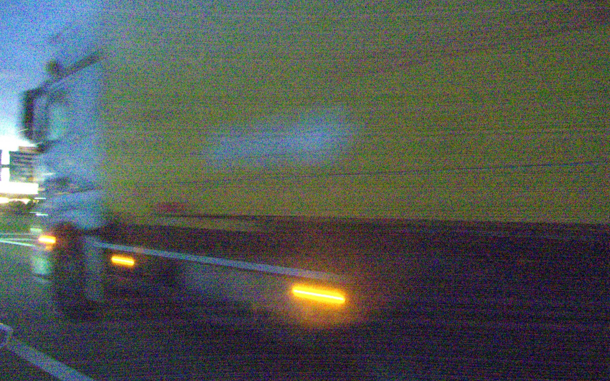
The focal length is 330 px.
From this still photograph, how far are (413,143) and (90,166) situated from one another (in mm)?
3888

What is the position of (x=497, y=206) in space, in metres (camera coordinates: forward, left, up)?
(1.78, -1.05, -0.09)

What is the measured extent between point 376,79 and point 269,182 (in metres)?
1.06

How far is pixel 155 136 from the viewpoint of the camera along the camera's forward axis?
3343 mm

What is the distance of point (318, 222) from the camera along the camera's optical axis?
2.50m

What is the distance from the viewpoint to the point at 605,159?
156cm

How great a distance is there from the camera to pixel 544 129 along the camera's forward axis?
1688 mm

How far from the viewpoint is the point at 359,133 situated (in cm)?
218

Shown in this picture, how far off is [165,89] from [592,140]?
3.32 meters

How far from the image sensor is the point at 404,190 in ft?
6.67

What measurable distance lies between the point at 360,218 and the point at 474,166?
728 millimetres

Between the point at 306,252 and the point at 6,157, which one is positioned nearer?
the point at 306,252

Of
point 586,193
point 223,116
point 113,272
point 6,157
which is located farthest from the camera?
point 6,157

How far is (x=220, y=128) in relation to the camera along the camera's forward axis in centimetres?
288

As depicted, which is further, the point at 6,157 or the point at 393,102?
the point at 6,157

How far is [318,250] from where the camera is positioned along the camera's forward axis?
3275mm

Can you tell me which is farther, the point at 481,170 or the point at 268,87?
the point at 268,87

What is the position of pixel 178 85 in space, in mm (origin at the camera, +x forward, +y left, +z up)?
(3184, 1212, 971)

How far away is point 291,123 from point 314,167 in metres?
0.42

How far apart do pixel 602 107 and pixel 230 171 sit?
7.84 ft

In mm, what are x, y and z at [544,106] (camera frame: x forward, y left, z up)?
(1700, -1226, 413)

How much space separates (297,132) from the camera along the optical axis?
2.44 m

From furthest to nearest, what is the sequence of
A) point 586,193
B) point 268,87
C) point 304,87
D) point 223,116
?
point 223,116
point 268,87
point 304,87
point 586,193
